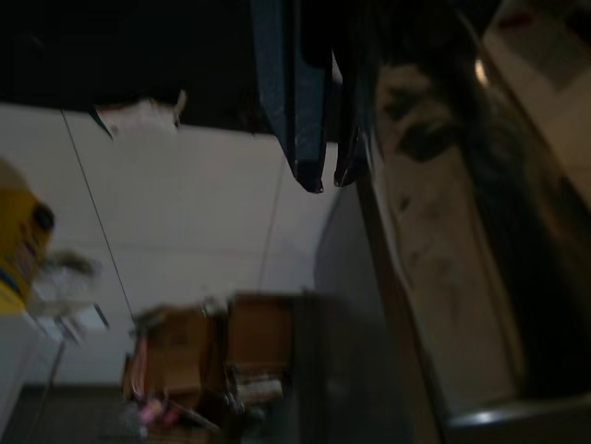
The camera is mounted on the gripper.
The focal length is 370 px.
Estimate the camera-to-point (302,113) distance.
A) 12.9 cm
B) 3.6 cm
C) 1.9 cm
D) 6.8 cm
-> D
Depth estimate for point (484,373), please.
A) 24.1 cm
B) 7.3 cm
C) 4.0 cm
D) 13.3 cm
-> C
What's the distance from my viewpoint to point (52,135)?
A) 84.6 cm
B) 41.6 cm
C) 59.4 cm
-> A
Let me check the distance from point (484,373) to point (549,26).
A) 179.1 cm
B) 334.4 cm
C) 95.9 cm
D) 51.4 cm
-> C
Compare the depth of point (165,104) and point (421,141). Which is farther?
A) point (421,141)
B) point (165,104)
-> B
